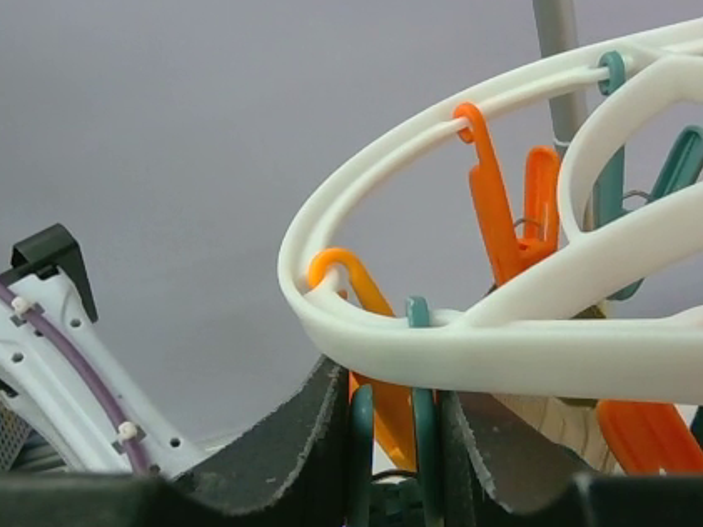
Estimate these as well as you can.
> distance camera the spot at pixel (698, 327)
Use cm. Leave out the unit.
8.6
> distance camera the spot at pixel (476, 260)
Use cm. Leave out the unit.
74.9
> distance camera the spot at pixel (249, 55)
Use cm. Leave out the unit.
63.3
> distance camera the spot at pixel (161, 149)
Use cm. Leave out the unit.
67.8
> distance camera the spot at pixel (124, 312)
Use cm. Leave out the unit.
77.3
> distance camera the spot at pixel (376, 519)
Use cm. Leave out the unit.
11.2
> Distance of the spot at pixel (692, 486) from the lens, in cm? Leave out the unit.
3.3
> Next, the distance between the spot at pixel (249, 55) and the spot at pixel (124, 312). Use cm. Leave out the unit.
33.5
